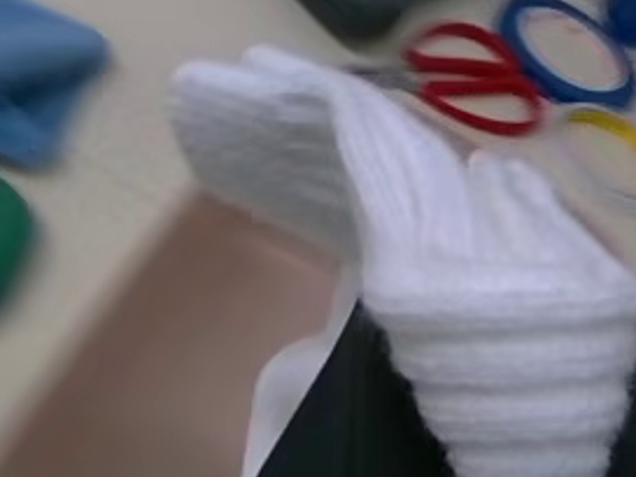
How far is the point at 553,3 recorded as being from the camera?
625 millimetres

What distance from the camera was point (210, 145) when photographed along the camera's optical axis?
0.104 m

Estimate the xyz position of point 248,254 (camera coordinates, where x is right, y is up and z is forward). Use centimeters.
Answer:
(-2.9, -0.6, 39.5)

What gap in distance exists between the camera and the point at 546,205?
0.268ft

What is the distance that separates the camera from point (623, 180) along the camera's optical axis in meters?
0.550

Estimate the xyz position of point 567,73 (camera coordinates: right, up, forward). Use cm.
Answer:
(16.6, 11.0, 59.1)

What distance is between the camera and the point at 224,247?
392 millimetres

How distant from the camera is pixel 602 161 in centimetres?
55.1

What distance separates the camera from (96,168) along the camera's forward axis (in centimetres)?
40.0

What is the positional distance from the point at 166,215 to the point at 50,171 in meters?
0.051

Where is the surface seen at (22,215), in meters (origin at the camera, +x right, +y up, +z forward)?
(-0.112, 0.009, 0.358)

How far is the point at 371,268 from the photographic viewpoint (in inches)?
2.85

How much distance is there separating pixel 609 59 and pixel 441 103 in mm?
177

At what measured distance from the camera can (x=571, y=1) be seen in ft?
2.156
